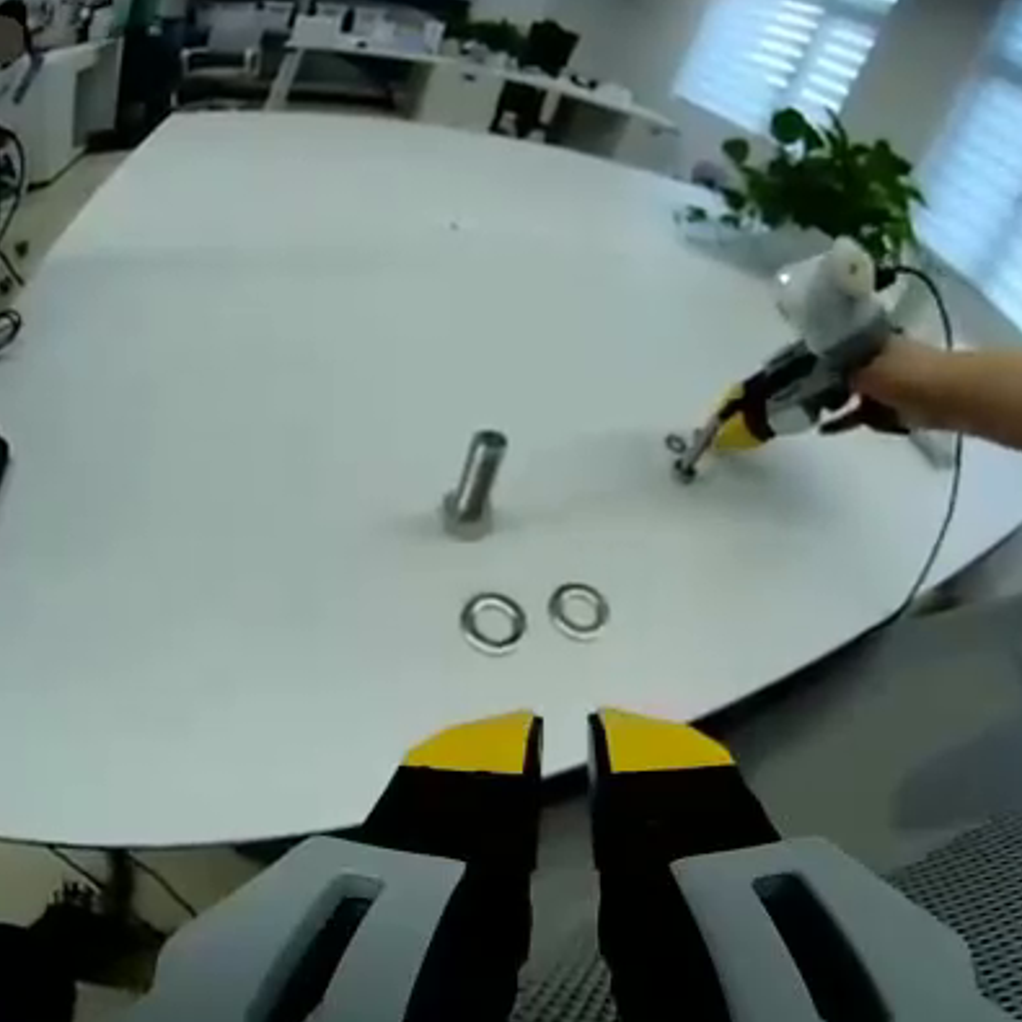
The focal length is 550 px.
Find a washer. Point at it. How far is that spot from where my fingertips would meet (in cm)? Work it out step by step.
Where the fingertips would meet: pixel (543, 681), depth ≈ 12.4 cm
Washer: pixel (479, 604), depth ≈ 29.0 cm
Forward = object depth - fingertip depth = 29.0 - 12.4 = 16.6 cm
Right of the fingertips ≈ -3.8 cm
Down from the fingertips ≈ 2.2 cm
Total distance = √(forward² + right² + down²) = √(16.6² + (-3.8)² + 2.2²) = 17.2 cm
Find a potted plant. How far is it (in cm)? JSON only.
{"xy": [829, 182], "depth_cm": 78.3}
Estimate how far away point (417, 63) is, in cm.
269.4
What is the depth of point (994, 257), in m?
1.941
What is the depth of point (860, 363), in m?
0.346
